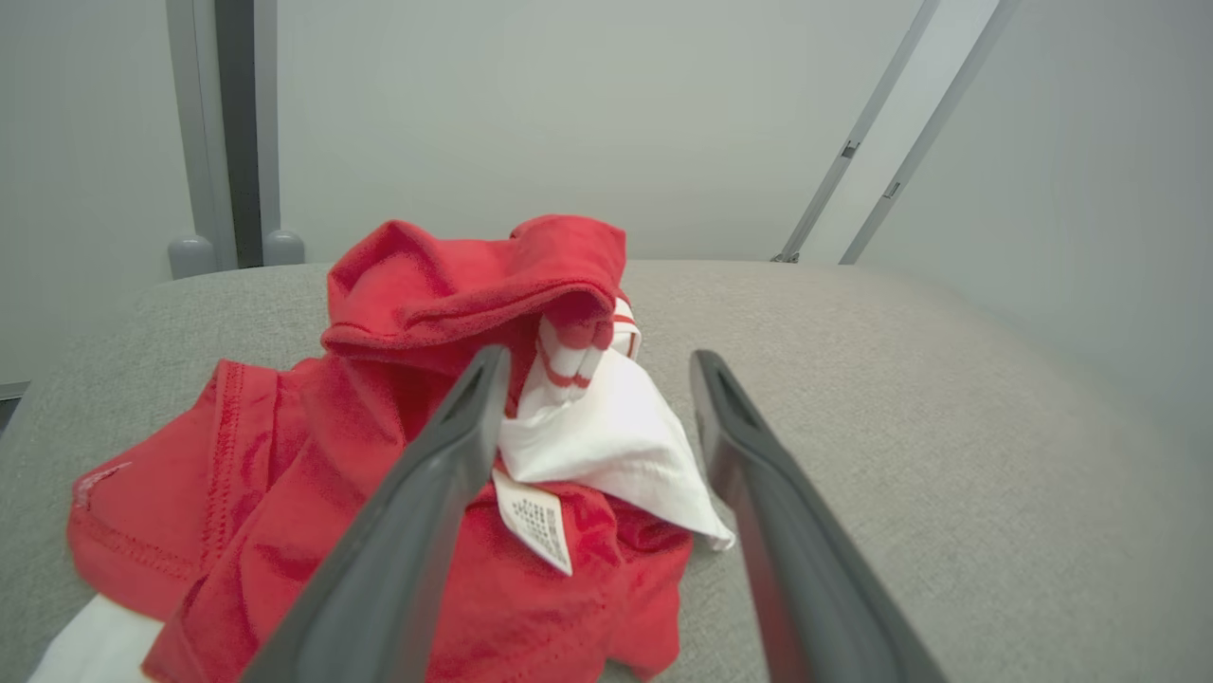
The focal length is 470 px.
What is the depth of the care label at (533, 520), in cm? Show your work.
Real span ≈ 1.7 cm
Edges: (519, 537), (555, 496)
Apparent span = √((555 - 519)² + (537 - 496)²) = 55 px
Distance from the camera = focal length × real span / apparent span = 470 × 1.7 / 55 = 14.5 cm
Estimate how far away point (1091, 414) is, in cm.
47.4
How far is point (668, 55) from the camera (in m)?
0.651
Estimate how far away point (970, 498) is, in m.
0.274
